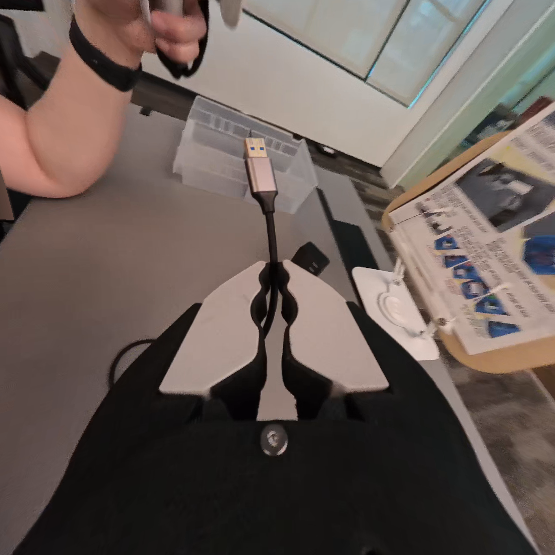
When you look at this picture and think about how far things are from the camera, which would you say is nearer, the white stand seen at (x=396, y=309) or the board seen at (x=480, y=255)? Looks like the board.
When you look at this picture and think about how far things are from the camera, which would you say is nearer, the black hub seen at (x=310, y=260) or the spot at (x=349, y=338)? Looks like the spot at (x=349, y=338).
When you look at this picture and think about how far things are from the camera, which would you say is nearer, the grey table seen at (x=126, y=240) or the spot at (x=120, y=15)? Looks like the spot at (x=120, y=15).
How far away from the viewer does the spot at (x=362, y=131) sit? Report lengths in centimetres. 292.0cm or so.
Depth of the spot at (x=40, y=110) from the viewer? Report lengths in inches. Roughly 11.2in from the viewpoint.
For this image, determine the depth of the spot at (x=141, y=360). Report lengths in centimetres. It's about 7.2cm away.
